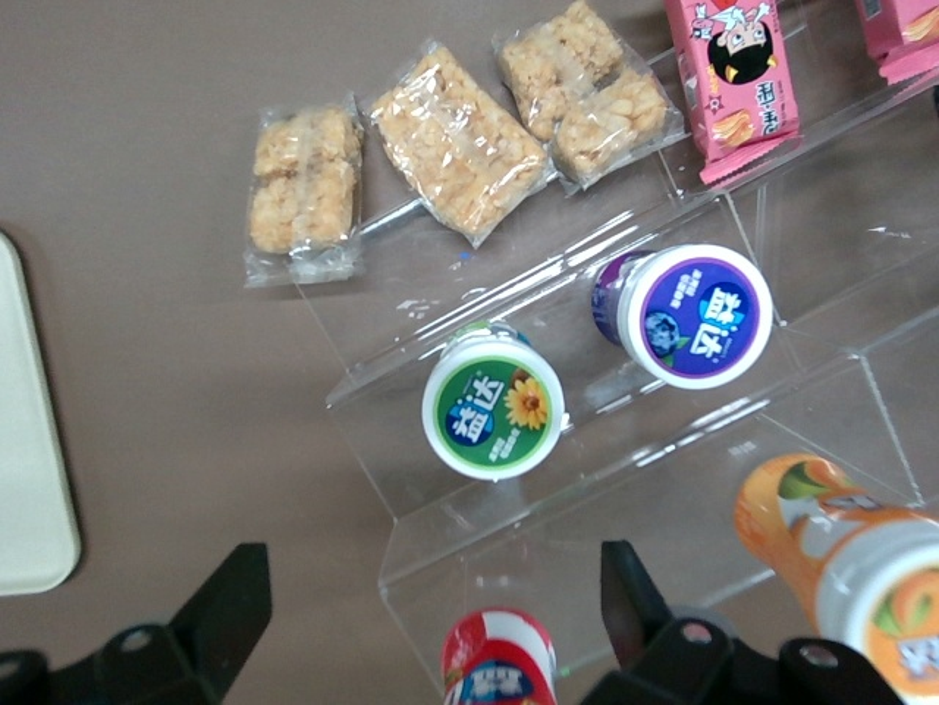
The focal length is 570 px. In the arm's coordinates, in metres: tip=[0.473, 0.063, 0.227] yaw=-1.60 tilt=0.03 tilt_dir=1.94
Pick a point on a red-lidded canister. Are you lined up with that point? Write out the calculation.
Red-lidded canister: at (499, 661)
Spot straight below the gripper: (457, 466)
Error right in the picture ≈ 0.016 m
Error up in the picture ≈ -0.076 m
Picture right, in the arm's axes = (cos(yaw), sin(yaw)) = (cos(-1.60), sin(-1.60)) = (-0.029, -1.000)
Picture up, in the arm's axes = (-sin(yaw), cos(yaw)) = (1.000, -0.029)
Move = error right × picture right + error up × picture up = 0.016 × (-0.029, -1.000) + (-0.076) × (1.000, -0.029) = (-0.076, -0.014) m
Goal = tip + move = (0.473, 0.063) + (-0.076, -0.014) = (0.397, 0.049) m
Distance to move = √((-0.076)² + (-0.014)²) = 0.077 m
Lined up (within 0.02 m)? 0.077 ≥ 0.02, so no
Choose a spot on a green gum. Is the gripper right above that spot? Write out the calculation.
Green gum: at (493, 410)
Spot straight below the gripper: (457, 466)
Error right in the picture ≈ 0.014 m
Error up in the picture ≈ 0.022 m
Picture right, in the arm's axes = (cos(yaw), sin(yaw)) = (cos(-1.60), sin(-1.60)) = (-0.029, -1.000)
Picture up, in the arm's axes = (-sin(yaw), cos(yaw)) = (1.000, -0.029)
Move = error right × picture right + error up × picture up = 0.014 × (-0.029, -1.000) + 0.022 × (1.000, -0.029) = (0.022, -0.015) m
Goal = tip + move = (0.473, 0.063) + (0.022, -0.015) = (0.495, 0.048) m
Distance to move = √(0.022² + (-0.015)²) = 0.027 m
Lined up (within 0.02 m)? 0.027 ≥ 0.02, so no
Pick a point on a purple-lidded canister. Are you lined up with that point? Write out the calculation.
Purple-lidded canister: at (693, 313)
Spot straight below the gripper: (457, 466)
Error right in the picture ≈ 0.089 m
Error up in the picture ≈ 0.058 m
Picture right, in the arm's axes = (cos(yaw), sin(yaw)) = (cos(-1.60), sin(-1.60)) = (-0.029, -1.000)
Picture up, in the arm's axes = (-sin(yaw), cos(yaw)) = (1.000, -0.029)
Move = error right × picture right + error up × picture up = 0.089 × (-0.029, -1.000) + 0.058 × (1.000, -0.029) = (0.055, -0.091) m
Goal = tip + move = (0.473, 0.063) + (0.055, -0.091) = (0.528, -0.028) m
Distance to move = √(0.055² + (-0.091)²) = 0.106 m
Lined up (within 0.02 m)? 0.106 ≥ 0.02, so no
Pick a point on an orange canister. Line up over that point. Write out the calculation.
Orange canister: at (864, 567)
Spot straight below the gripper: (457, 466)
Error right in the picture ≈ 0.124 m
Error up in the picture ≈ -0.013 m
Picture right, in the arm's axes = (cos(yaw), sin(yaw)) = (cos(-1.60), sin(-1.60)) = (-0.029, -1.000)
Picture up, in the arm's axes = (-sin(yaw), cos(yaw)) = (1.000, -0.029)
Move = error right × picture right + error up × picture up = 0.124 × (-0.029, -1.000) + (-0.013) × (1.000, -0.029) = (-0.017, -0.124) m
Goal = tip + move = (0.473, 0.063) + (-0.017, -0.124) = (0.456, -0.061) m
Distance to move = √((-0.017)² + (-0.124)²) = 0.125 m
Lined up before moving (within 0.02 m)? 0.125 ≥ 0.02, so no
